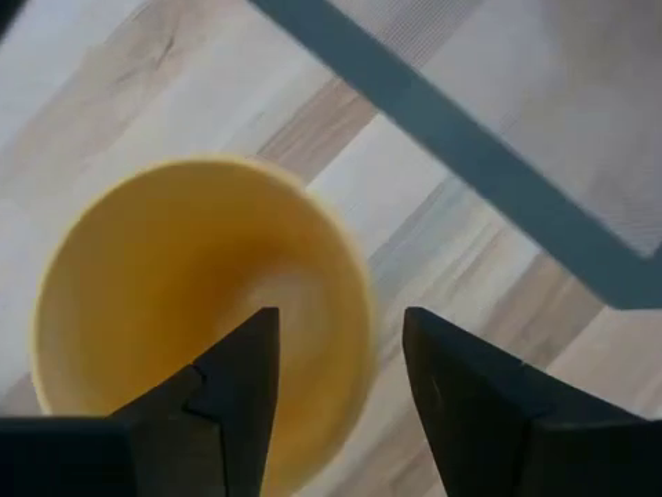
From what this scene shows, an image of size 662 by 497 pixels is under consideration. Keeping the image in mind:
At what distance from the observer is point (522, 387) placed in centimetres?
6.8

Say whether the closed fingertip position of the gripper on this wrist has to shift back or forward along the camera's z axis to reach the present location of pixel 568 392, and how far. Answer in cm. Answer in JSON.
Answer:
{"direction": "back", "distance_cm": 4.3}

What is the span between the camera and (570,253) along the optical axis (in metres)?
0.207

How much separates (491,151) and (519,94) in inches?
1.20

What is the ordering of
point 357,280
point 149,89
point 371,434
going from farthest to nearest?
1. point 149,89
2. point 371,434
3. point 357,280

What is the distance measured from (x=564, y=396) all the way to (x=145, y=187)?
0.098m

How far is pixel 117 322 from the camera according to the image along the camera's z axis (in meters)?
0.126

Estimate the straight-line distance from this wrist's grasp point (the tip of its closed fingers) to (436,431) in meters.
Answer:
0.032

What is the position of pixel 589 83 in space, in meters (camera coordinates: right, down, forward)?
(0.120, -0.077, 0.215)

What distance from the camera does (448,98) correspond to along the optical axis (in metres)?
0.216

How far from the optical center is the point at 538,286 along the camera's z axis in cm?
20.6

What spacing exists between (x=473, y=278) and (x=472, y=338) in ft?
0.404

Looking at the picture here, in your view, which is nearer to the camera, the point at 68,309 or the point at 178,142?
the point at 68,309

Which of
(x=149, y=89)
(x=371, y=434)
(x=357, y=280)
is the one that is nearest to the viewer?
(x=357, y=280)

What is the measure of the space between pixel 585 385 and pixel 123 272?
0.194m

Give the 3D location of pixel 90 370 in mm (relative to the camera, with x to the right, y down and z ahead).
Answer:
(-65, 33, 116)

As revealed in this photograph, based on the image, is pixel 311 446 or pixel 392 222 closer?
pixel 311 446

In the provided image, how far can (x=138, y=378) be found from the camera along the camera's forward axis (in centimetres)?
13.1

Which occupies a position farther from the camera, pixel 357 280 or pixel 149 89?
pixel 149 89

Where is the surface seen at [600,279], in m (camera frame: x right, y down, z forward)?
(0.120, 0.014, 0.205)

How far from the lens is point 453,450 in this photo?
3.21 inches

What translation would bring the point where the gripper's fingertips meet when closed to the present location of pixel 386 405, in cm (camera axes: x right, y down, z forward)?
(2.2, 5.0, 9.1)

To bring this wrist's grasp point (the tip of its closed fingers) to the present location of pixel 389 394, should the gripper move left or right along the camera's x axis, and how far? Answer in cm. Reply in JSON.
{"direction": "right", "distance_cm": 2.3}

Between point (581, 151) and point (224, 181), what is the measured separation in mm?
175

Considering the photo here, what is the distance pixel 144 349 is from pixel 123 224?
44mm

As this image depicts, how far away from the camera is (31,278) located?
0.212 metres

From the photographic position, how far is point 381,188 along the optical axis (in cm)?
21.2
